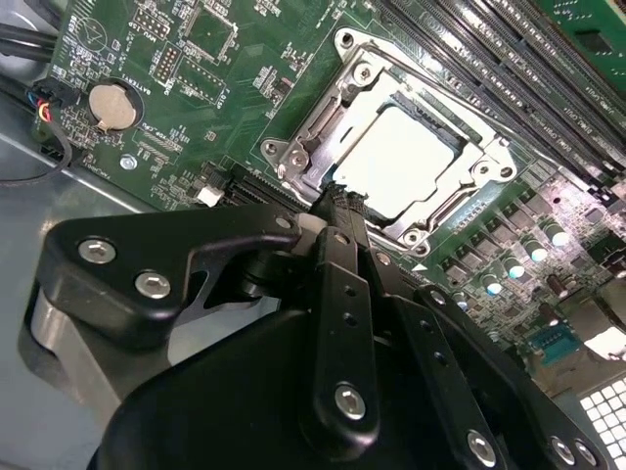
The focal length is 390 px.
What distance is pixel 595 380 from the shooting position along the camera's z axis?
0.208 meters

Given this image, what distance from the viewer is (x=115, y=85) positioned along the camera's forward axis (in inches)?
6.30

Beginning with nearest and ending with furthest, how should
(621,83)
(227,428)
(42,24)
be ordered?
(227,428)
(621,83)
(42,24)

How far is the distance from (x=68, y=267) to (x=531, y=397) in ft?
0.330

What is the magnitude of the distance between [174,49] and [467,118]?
12.5 centimetres

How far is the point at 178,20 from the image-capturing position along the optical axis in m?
0.151

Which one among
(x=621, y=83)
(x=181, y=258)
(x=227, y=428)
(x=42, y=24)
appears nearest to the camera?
(x=227, y=428)

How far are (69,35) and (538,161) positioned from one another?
208mm

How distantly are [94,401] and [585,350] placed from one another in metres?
0.251

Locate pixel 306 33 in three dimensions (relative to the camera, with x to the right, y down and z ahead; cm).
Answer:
(-0.2, -7.8, 15.1)

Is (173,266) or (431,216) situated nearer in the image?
(173,266)

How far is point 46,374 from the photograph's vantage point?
78 millimetres

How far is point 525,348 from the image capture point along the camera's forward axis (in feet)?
0.792

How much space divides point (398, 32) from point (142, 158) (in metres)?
0.126

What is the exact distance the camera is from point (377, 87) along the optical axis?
15.4 cm

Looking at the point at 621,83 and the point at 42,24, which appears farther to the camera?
the point at 42,24

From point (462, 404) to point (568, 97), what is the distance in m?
0.142

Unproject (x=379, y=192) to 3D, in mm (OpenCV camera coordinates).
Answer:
(31, -19, 179)

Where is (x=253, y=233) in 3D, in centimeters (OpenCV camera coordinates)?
(-1.5, 0.0, 10.0)

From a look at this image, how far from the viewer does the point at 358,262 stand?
12.5 centimetres

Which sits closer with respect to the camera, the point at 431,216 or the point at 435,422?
the point at 435,422

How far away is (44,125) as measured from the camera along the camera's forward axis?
176 mm

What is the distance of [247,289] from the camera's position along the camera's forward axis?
10.7cm
